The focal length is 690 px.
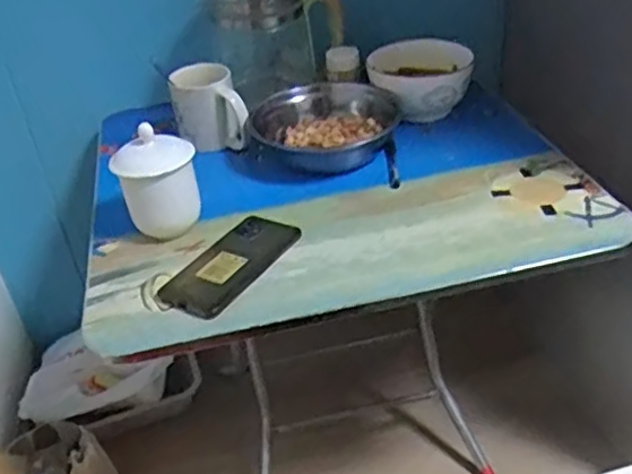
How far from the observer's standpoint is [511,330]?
41.34 inches

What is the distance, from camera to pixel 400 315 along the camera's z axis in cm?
111.3

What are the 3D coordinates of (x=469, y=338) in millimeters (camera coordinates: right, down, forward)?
(238, 158, 1070)

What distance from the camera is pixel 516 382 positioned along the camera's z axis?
1.048 meters

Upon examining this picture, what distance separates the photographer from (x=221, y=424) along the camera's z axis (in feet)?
3.700

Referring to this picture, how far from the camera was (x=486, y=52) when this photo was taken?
45.14 inches

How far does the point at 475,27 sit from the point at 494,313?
480 millimetres

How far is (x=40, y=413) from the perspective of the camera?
1.031 metres

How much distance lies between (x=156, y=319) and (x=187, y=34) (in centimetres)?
50.8

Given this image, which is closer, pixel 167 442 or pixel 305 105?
pixel 305 105

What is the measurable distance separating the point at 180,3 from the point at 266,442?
661 mm

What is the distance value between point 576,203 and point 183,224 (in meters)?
0.442

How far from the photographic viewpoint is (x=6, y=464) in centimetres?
84.1

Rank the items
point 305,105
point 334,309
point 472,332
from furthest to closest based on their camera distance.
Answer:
point 472,332
point 305,105
point 334,309

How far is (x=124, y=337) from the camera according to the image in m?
0.655

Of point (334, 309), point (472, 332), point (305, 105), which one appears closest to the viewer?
point (334, 309)

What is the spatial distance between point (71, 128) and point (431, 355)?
2.135 feet

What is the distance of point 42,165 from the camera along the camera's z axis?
3.464 feet

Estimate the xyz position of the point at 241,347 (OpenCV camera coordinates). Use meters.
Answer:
(-0.117, 0.174, 1.088)

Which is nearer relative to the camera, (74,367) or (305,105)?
(305,105)

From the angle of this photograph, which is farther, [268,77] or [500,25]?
[500,25]

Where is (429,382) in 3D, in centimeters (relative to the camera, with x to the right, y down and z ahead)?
(17.8, 22.9, 108.5)

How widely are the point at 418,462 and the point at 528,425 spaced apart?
175mm
